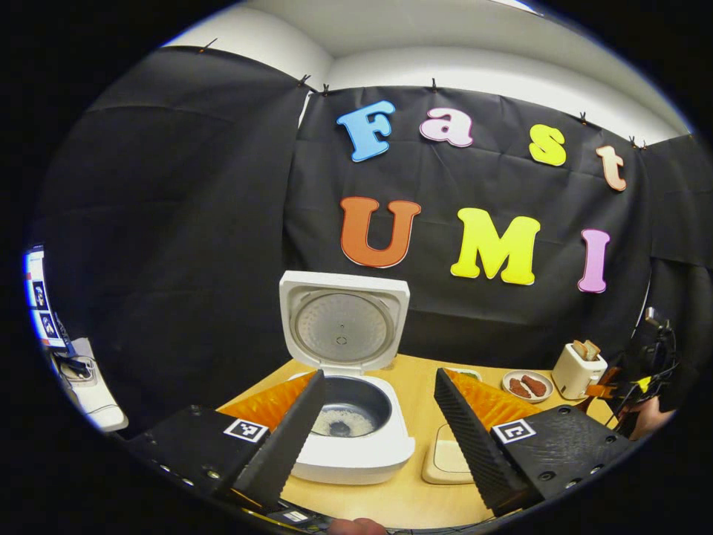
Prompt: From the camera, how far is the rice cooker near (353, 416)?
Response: Approx. 46.6 centimetres.

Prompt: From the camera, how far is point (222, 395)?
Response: Approx. 80.7 centimetres.

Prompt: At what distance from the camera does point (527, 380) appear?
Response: Approx. 59.6 centimetres.

